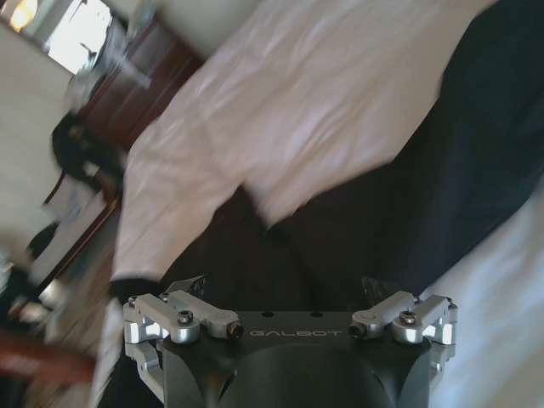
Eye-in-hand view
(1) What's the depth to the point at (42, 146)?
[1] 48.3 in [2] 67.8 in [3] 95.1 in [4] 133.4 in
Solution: 4
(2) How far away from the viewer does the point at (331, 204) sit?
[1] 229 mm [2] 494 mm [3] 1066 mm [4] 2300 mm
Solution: 2
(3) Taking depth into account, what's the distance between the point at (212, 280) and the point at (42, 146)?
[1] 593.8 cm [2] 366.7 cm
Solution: 2
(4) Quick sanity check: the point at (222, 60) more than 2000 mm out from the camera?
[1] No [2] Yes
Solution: 1
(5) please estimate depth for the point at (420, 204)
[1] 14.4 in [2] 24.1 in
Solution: 1
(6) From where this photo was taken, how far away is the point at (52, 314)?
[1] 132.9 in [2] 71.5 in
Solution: 1
